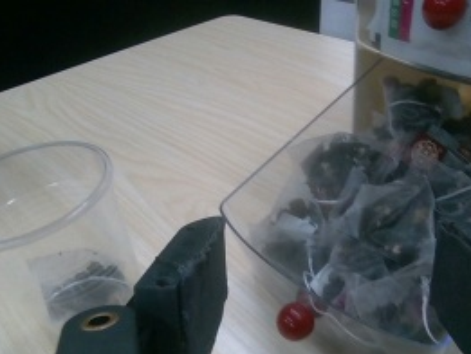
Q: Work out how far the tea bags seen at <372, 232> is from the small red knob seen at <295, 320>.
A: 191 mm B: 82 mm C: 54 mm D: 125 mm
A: C
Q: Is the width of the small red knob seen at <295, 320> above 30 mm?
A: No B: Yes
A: A
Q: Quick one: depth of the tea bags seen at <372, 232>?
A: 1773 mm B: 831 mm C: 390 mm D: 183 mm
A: D
